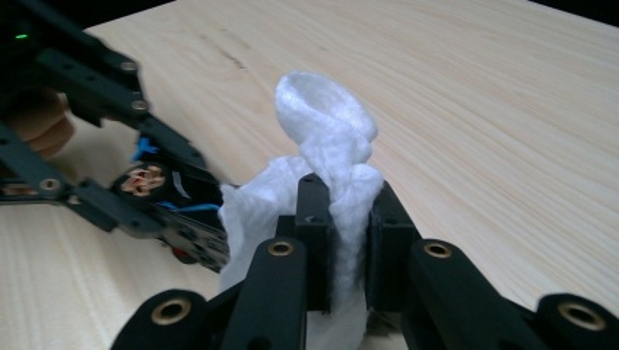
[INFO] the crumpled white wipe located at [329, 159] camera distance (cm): 9
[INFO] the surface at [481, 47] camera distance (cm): 31
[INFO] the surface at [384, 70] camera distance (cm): 30
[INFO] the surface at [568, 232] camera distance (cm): 18
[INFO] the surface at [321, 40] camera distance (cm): 34
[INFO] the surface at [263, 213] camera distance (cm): 9
